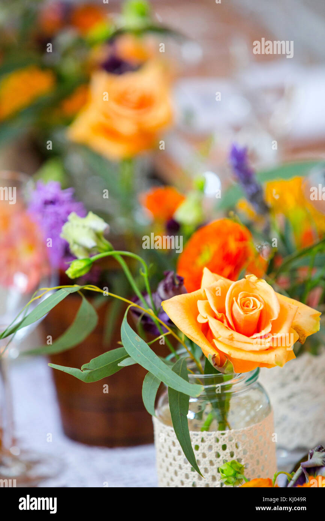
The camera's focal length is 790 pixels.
Determine the physical width of the glass jar vase at pixel (218, 432). [cm] Leave out the unit.
7.1
I'm curious how wide the wooden bucket at pixel (91, 398) is. [cm] Leave out the unit.
12.6
How much does the green leaf at pixel (181, 415) measure along its longest side? [cm] Leave out the unit.
6.4
